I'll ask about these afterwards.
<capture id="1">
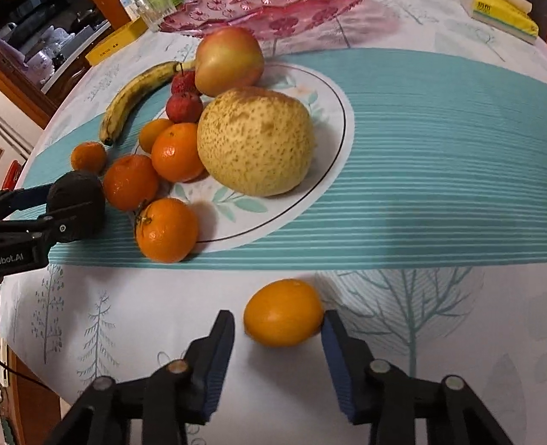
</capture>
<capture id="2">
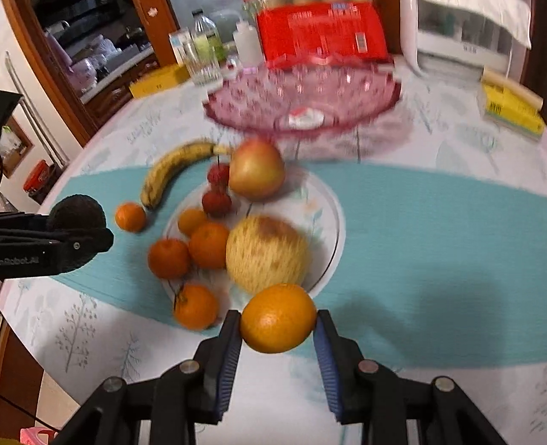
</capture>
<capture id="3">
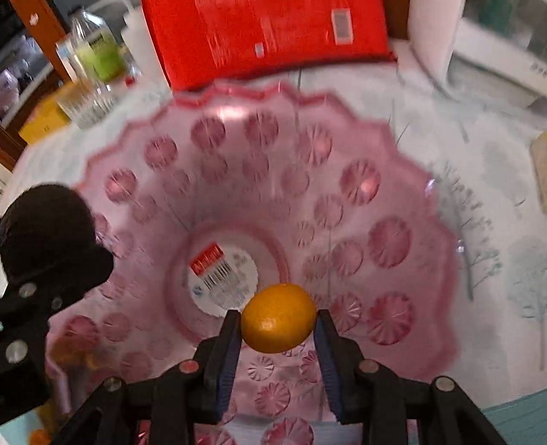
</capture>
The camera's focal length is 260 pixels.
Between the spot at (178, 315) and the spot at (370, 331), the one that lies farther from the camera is the spot at (178, 315).
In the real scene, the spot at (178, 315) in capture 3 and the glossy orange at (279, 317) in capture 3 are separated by 107 mm, point to point.
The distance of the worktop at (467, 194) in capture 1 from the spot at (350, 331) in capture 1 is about 112 mm.
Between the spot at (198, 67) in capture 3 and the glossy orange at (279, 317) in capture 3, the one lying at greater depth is the spot at (198, 67) in capture 3.
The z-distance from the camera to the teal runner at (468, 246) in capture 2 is 209 mm.
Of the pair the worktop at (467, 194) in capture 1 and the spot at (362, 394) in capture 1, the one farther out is the worktop at (467, 194) in capture 1.
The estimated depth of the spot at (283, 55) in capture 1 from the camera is 235 mm.
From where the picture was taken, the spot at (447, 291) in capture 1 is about 111 mm away.
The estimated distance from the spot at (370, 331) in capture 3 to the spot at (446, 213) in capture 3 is 130 mm.
